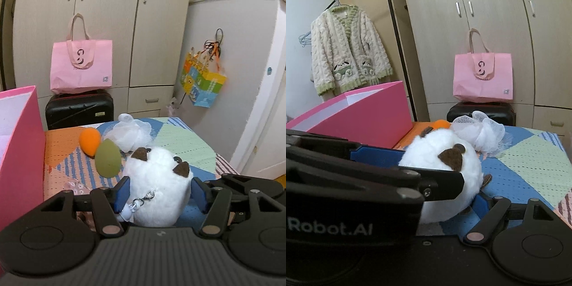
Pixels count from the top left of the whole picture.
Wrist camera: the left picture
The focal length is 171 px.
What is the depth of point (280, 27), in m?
0.440
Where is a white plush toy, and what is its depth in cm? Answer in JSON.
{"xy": [158, 182], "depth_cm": 14.2}
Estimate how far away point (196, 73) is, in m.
0.794
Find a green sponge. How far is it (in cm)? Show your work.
Position in the image: (108, 160)
Endpoints: (108, 138), (108, 178)
Size in pixels = 178 − 138 = 40 px
Real size ≈ 5.7 cm
Depth = focal length × real size ÷ size in pixels = 171 × 5.7 ÷ 40 = 24.4 cm
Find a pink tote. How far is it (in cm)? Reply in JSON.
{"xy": [81, 66], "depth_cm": 70.5}
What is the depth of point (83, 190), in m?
0.171
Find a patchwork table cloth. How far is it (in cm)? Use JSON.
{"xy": [181, 141], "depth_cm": 34.6}
